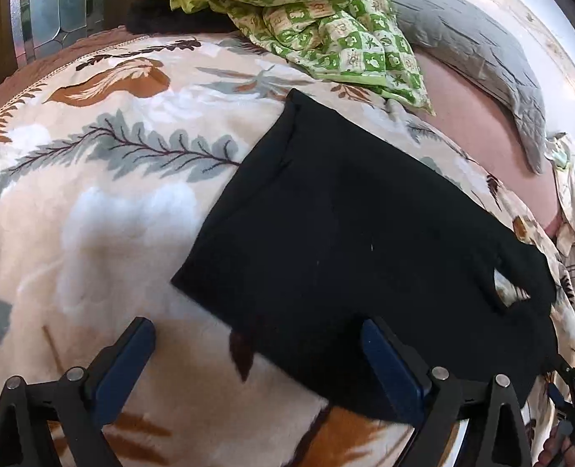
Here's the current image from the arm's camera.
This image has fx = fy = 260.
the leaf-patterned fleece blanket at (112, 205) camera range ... 0.125 m.
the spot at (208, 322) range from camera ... 0.115 m.
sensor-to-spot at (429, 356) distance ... 0.134 m.
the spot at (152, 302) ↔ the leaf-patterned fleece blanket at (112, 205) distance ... 0.064 m.
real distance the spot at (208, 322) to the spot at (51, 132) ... 0.221 m.
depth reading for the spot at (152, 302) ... 0.109 m.
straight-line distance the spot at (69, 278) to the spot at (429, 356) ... 0.214 m.
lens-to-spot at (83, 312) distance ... 0.089 m.
